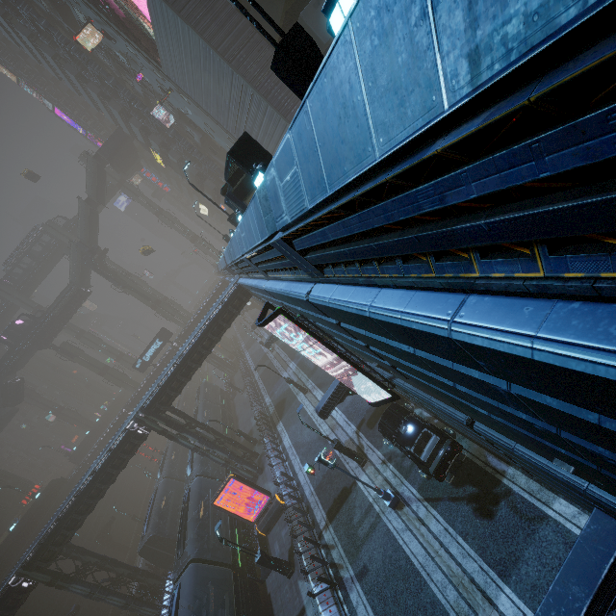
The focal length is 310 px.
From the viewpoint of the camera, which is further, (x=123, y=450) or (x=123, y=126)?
(x=123, y=126)

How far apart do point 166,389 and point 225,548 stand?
1182cm

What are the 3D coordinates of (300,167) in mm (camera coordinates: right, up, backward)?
(-83, 1607, -3535)

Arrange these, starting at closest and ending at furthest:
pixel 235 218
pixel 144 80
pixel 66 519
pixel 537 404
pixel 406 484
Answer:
pixel 537 404 → pixel 406 484 → pixel 235 218 → pixel 66 519 → pixel 144 80

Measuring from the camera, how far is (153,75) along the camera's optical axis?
3238 cm

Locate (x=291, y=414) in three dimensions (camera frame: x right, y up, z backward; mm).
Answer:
(-1649, -10413, -30156)

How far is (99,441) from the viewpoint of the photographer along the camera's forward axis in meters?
49.9

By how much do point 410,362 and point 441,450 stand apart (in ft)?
34.2

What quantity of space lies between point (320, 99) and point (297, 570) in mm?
22926

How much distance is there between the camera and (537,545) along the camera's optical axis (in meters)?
10.5

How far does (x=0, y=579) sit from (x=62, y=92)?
81.7 metres

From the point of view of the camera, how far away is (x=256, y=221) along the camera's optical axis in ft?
23.0

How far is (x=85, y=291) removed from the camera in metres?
51.9

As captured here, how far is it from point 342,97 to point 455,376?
11.4 feet

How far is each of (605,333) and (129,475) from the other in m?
71.9

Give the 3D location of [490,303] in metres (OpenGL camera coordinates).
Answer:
(1.49, 0.04, -2.51)

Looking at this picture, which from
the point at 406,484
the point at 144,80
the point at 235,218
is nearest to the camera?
the point at 406,484

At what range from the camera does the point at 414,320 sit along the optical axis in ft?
10.6

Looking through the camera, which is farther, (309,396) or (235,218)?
(309,396)

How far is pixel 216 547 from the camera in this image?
2234 cm

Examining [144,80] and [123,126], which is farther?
[123,126]

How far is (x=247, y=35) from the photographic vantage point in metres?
20.5

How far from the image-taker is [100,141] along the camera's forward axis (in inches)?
2653
